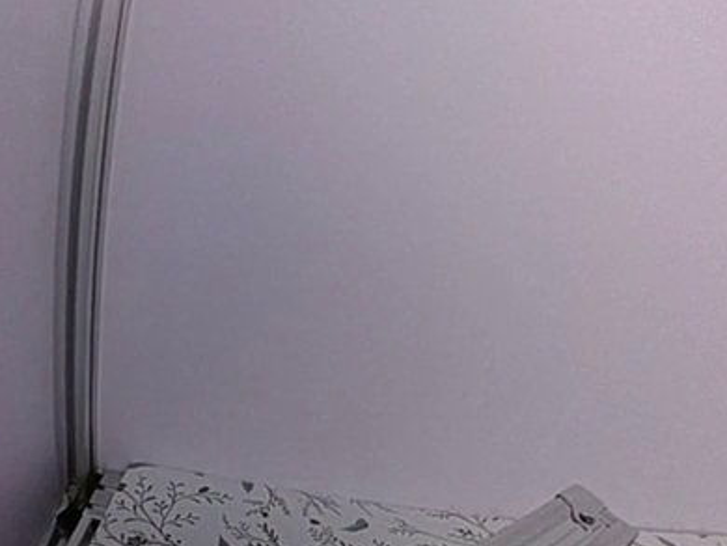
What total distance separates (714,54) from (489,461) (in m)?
0.414

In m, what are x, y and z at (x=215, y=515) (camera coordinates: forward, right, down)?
(0.505, -0.126, 0.206)

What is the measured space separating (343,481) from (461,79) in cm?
36.5

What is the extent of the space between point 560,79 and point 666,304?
8.60 inches

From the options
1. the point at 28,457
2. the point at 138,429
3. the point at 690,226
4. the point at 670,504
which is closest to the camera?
the point at 28,457

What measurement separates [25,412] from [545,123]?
1.524ft

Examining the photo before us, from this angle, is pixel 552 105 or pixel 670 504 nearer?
pixel 552 105

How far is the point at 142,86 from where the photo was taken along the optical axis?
1.507 feet

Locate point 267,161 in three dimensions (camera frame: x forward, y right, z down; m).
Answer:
(0.480, -0.073, -0.086)

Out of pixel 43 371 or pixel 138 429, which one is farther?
pixel 138 429

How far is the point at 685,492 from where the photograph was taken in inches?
22.96

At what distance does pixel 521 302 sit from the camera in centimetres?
52.0

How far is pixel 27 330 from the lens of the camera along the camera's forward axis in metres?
0.426

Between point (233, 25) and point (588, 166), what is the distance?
11.67 inches

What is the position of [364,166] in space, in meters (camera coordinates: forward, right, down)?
(0.484, 0.001, -0.082)

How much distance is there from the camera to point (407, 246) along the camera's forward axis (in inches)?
19.81

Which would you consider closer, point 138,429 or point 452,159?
point 452,159

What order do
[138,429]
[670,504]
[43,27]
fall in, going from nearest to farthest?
[43,27], [138,429], [670,504]

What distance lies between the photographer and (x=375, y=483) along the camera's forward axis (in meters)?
0.565

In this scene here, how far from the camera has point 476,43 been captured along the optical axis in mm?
461

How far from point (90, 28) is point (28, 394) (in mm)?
284

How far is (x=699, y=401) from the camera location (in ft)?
1.813

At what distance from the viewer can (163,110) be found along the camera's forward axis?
0.465 metres
